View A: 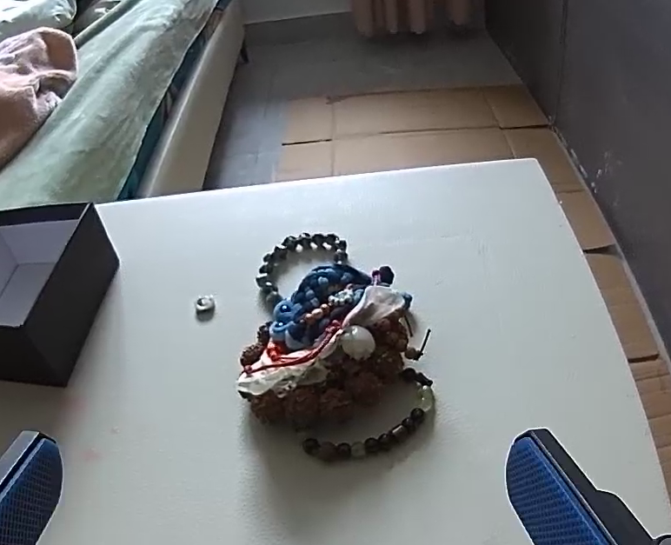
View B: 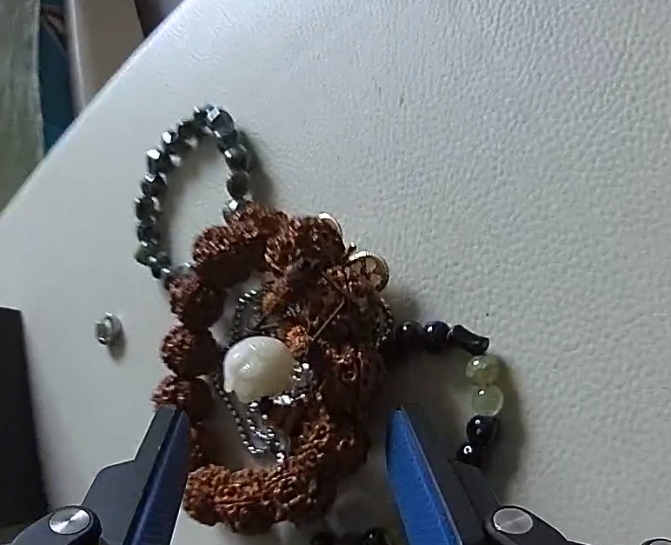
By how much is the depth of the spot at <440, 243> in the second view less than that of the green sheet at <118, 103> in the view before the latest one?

52.0 cm

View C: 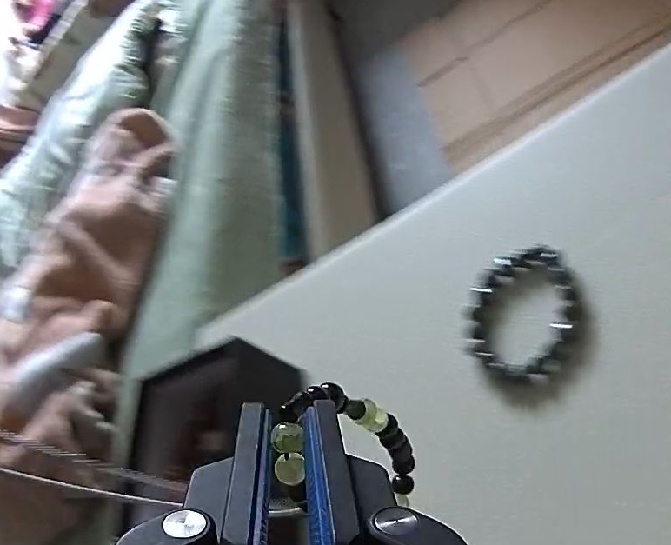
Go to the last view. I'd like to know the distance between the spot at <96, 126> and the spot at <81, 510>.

63.5 cm

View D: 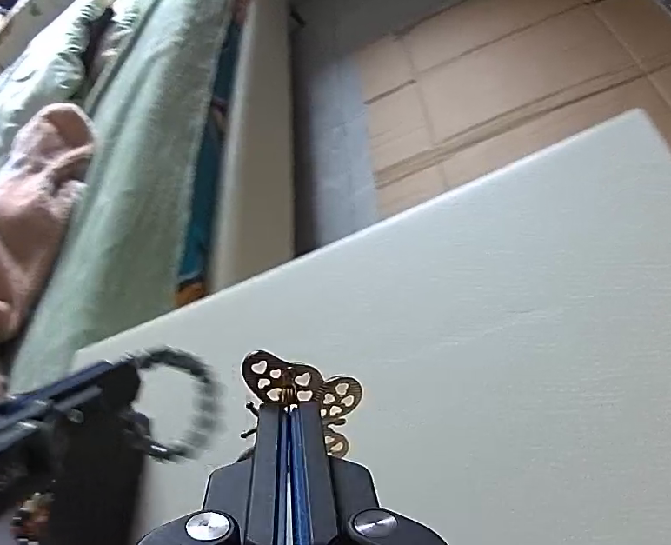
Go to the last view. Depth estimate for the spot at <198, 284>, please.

64.6 cm

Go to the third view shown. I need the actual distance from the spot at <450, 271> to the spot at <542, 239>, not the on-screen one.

5.7 cm

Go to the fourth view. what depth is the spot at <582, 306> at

20.8 cm

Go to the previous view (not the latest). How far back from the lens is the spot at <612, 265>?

23.0 cm

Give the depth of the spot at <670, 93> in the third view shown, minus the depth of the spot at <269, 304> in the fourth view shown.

-7.8 cm

